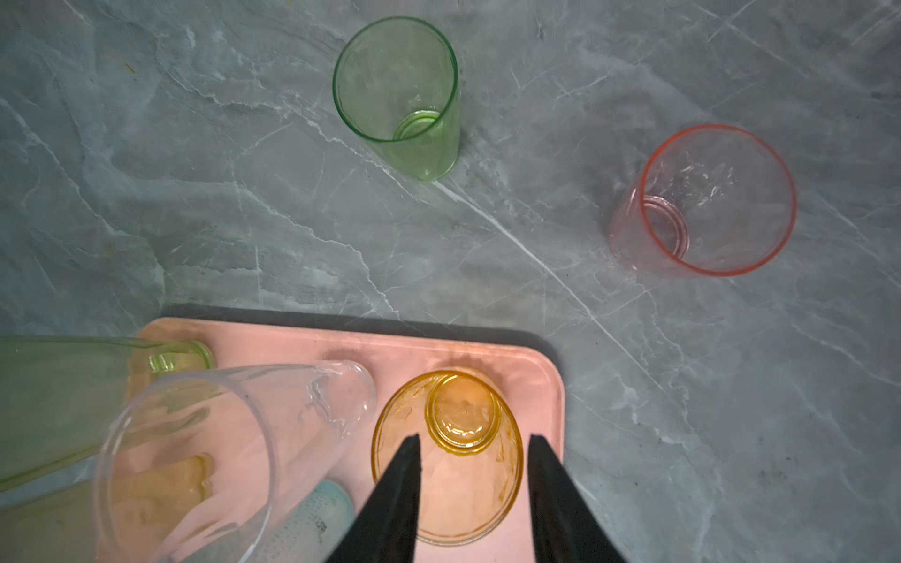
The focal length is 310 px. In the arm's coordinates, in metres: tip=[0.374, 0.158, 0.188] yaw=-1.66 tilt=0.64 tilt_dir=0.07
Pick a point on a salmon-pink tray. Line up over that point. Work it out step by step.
Salmon-pink tray: pixel (395, 358)
Going straight down, the gripper lands at: (492, 373)
Gap right in the picture ≈ -0.082 m
Gap up in the picture ≈ 0.010 m
Picture right, in the arm's axes = (cos(yaw), sin(yaw)) = (cos(-1.66), sin(-1.66)) = (-0.089, -0.996)
Picture up, in the arm's axes = (-sin(yaw), cos(yaw)) = (0.996, -0.089)
Move = gap right × picture right + gap up × picture up = -0.082 × (-0.089, -0.996) + 0.010 × (0.996, -0.089) = (0.017, 0.081) m
New position = tip + move = (0.374, 0.158) + (0.017, 0.081) = (0.391, 0.239) m
Distance to move = √(0.017² + 0.081²) = 0.083 m
Already lined up (within 0.02 m)? 0.083 ≥ 0.02, so no
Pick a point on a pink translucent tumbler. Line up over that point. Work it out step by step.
Pink translucent tumbler: pixel (674, 217)
Going straight down, the gripper lands at: (492, 373)
Gap right in the picture ≈ 0.154 m
Gap up in the picture ≈ 0.120 m
Picture right, in the arm's axes = (cos(yaw), sin(yaw)) = (cos(-1.66), sin(-1.66)) = (-0.089, -0.996)
Picture up, in the arm's axes = (-sin(yaw), cos(yaw)) = (0.996, -0.089)
Move = gap right × picture right + gap up × picture up = 0.154 × (-0.089, -0.996) + 0.120 × (0.996, -0.089) = (0.106, -0.164) m
New position = tip + move = (0.374, 0.158) + (0.106, -0.164) = (0.480, -0.006) m
Distance to move = √(0.106² + (-0.164)²) = 0.195 m
Already lined up (within 0.02 m)? 0.195 ≥ 0.02, so no
